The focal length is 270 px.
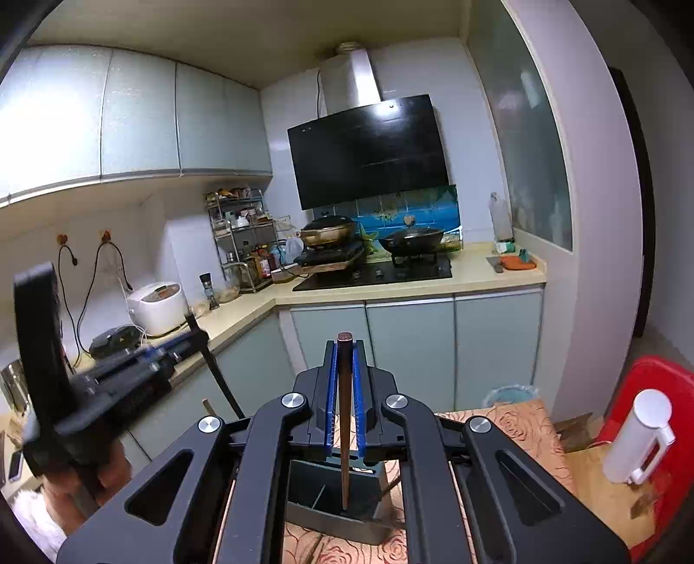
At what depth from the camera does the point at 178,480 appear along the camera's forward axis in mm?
46

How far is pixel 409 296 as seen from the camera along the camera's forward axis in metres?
1.036

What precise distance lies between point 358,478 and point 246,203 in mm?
1592

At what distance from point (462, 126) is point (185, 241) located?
161.5 cm

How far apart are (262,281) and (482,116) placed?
1.586m

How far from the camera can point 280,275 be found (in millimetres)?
1491

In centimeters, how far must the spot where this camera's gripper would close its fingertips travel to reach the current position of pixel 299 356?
125.3

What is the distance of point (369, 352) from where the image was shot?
45.98 inches

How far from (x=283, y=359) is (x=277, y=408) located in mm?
1285

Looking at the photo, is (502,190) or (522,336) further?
(502,190)

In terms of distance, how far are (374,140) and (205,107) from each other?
0.946 metres

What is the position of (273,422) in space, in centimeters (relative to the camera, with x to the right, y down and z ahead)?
(-2.0, 3.9, 6.6)

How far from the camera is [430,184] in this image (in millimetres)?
1268

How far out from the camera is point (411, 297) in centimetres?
103.7

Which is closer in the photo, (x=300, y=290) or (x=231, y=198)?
(x=300, y=290)

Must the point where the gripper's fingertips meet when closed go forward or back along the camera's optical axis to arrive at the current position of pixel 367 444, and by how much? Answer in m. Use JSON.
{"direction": "back", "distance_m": 0.066}

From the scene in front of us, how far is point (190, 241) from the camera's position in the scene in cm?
121.3

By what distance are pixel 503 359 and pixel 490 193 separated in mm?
886

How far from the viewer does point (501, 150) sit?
3.724 ft

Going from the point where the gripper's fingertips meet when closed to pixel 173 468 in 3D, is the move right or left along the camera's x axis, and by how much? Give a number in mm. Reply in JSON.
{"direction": "left", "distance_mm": 46}

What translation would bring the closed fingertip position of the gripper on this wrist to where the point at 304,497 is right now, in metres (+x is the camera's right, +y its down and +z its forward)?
(-0.060, 0.274, 0.166)

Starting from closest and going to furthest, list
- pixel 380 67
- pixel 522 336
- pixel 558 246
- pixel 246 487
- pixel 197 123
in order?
pixel 246 487
pixel 558 246
pixel 522 336
pixel 197 123
pixel 380 67

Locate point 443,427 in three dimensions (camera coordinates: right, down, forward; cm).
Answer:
(3.1, 4.4, 7.0)

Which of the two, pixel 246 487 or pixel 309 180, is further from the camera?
pixel 309 180

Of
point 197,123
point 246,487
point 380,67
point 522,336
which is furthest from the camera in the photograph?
point 380,67

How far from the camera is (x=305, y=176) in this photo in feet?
4.773

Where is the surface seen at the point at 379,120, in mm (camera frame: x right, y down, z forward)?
(185, -873, 1225)
